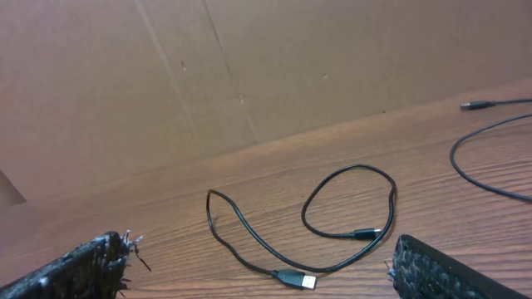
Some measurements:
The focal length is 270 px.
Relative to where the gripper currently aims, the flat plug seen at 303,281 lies forty-two millimetres right and one hundred seventy-five millimetres down.
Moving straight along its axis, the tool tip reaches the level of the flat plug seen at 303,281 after one hundred twenty-nine millimetres.
